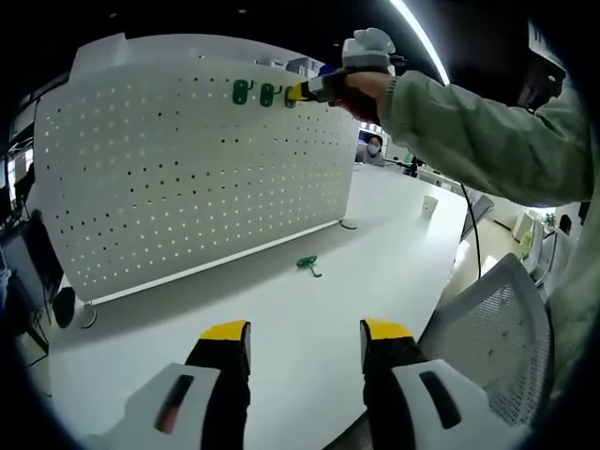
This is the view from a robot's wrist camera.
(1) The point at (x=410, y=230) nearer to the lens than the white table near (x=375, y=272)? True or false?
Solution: False.
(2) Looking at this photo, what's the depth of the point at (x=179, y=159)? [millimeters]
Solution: About 240 millimeters.
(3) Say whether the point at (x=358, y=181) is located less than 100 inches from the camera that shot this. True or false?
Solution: True.
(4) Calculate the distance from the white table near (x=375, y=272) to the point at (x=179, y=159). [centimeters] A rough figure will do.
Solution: About 41 centimeters.
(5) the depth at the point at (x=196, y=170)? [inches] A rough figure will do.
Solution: About 10 inches.
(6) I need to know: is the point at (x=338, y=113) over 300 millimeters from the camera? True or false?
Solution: True.
